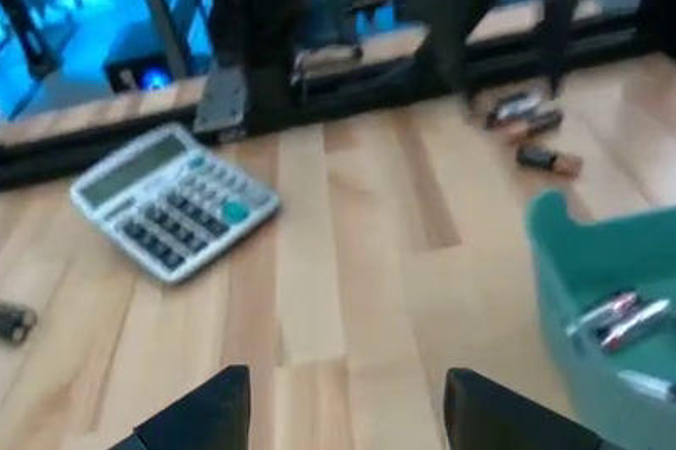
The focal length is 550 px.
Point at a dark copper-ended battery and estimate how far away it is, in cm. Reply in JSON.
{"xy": [539, 158], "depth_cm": 41.4}
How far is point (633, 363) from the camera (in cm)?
28.2
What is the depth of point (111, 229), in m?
0.444
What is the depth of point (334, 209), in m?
0.441
